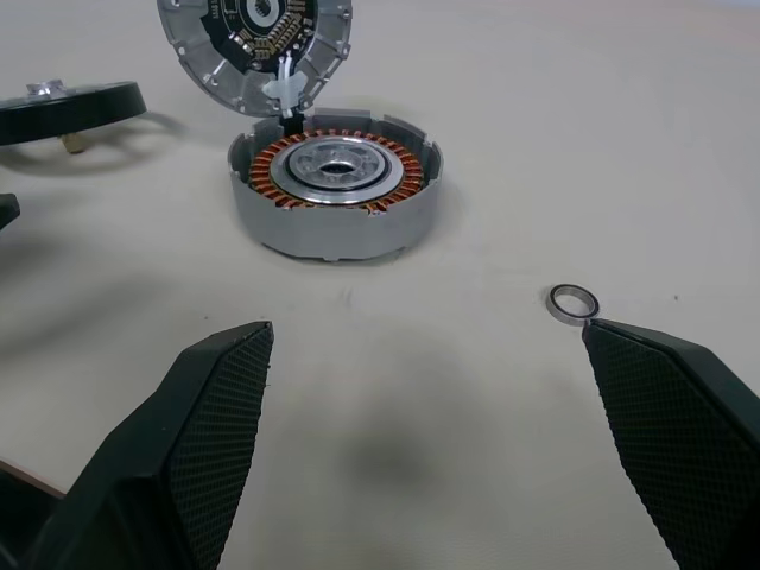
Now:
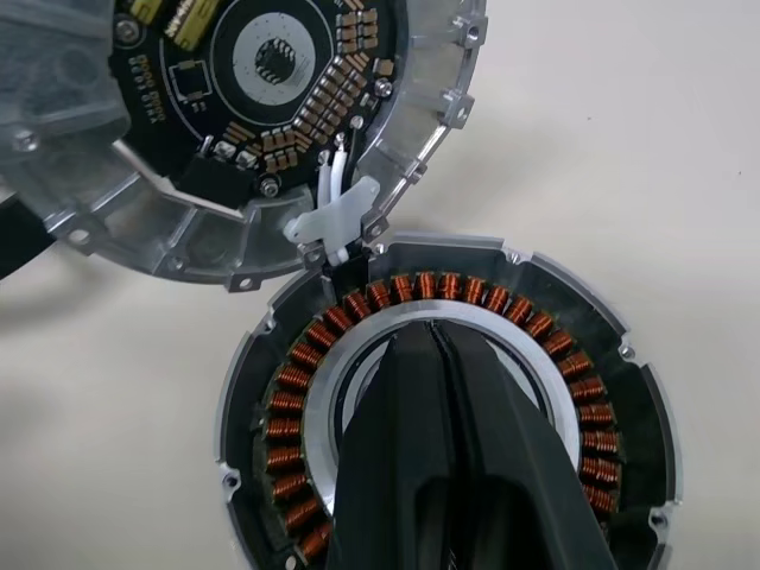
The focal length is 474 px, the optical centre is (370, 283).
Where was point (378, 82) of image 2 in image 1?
[305, 29]
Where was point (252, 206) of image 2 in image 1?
[248, 71]
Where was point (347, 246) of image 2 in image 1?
[291, 108]
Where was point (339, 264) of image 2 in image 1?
[287, 117]
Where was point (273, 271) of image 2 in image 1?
[255, 111]
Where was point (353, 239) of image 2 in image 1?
[294, 105]
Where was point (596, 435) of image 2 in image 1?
[412, 172]
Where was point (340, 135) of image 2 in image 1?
[288, 51]
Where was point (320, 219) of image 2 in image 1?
[278, 86]
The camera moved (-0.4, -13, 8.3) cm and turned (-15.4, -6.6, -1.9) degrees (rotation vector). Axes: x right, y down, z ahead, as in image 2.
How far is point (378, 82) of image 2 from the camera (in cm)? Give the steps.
Same point in image 1: (305, 29)
Lens distortion: small
Corrected for the turn = (305, 29) rotated by (15.4, 6.6, 1.9) degrees = (365, -166)
Parallax in y = -166 − 82 = -248 px
Pixels from centre = -166 − 283 = -449 px
Depth = (focal length × move down − pixels from centre × move ahead) / parallax = (474 × (-13) − (-449) × 8.3) / (-248) = (-6162 − (-3726.7)) / (-248) = -2435.3 / (-248) = 9.8 cm
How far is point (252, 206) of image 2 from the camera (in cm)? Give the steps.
Same point in image 1: (248, 71)
Lens distortion: small
Corrected for the turn = (248, 71) rotated by (15.4, 6.6, 1.9) degrees = (299, -103)
Parallax in y = -103 − 206 = -309 px
Pixels from centre = -103 − 283 = -386 px
Depth = (focal length × move down − pixels from centre × move ahead) / parallax = (474 × (-13) − (-386) × 8.3) / (-309) = (-6162 − (-3203.8)) / (-309) = -2958.2 / (-309) = 9.6 cm
